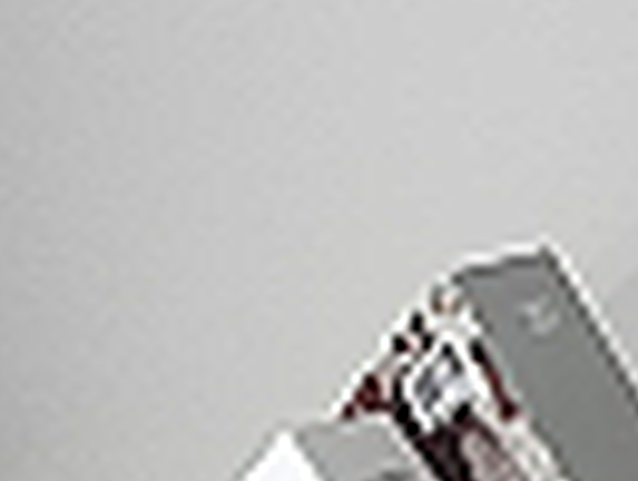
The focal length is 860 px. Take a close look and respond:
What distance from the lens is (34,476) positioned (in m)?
0.956

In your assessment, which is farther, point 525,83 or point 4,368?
point 4,368

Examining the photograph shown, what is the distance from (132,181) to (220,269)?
0.272 ft

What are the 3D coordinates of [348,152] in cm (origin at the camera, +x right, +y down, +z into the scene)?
(1.8, -4.9, 49.3)

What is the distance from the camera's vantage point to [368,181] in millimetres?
494

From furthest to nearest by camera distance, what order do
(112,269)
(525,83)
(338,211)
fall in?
(112,269)
(338,211)
(525,83)

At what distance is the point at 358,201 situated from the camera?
50.6 centimetres

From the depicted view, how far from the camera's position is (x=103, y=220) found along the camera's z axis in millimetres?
661

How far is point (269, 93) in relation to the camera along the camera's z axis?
0.507 meters

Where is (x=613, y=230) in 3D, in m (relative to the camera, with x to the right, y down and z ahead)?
(0.146, -0.006, 0.413)

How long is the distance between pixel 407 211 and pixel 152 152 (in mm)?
192

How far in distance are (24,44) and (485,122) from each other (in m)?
0.334

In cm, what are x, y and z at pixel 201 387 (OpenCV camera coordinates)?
(-9.0, 11.7, 69.7)

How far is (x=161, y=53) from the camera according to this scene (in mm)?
544

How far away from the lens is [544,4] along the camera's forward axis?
1.248 feet

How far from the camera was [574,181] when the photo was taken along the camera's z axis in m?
0.413

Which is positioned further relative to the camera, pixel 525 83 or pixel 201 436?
pixel 201 436

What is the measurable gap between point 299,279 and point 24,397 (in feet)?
1.386

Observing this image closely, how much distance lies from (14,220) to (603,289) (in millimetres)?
483

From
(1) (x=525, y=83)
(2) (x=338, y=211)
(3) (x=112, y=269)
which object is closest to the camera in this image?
(1) (x=525, y=83)

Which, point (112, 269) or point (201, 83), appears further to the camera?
point (112, 269)

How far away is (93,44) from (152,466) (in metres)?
0.399

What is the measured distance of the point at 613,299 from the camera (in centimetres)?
43.0
